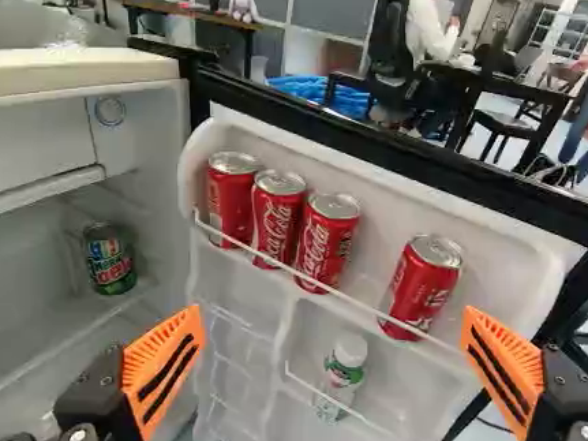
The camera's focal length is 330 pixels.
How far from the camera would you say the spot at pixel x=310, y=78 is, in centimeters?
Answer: 347.1cm
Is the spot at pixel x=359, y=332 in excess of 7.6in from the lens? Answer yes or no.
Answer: yes
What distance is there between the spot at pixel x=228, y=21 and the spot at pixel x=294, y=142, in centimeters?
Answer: 283.9cm
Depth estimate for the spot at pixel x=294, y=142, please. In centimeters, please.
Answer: 34.9cm
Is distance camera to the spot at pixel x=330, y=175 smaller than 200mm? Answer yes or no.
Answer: no
